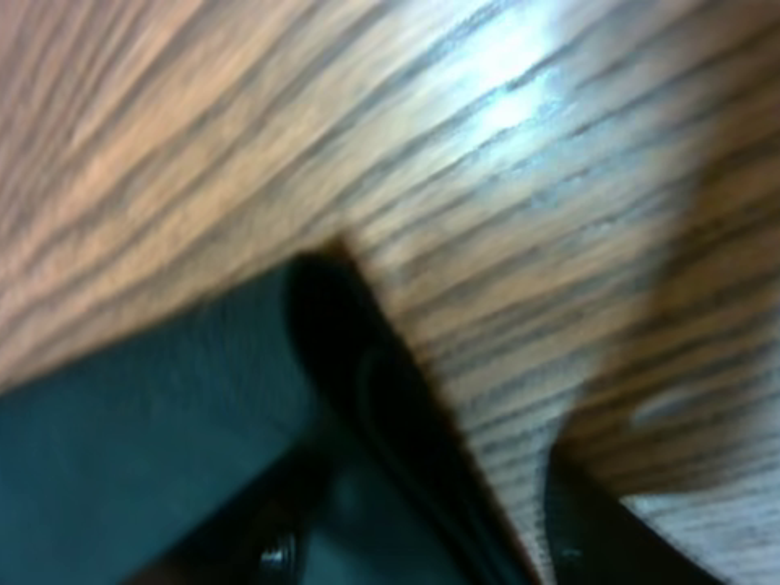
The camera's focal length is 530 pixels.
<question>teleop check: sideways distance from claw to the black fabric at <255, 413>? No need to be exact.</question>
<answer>Left by 3 centimeters</answer>
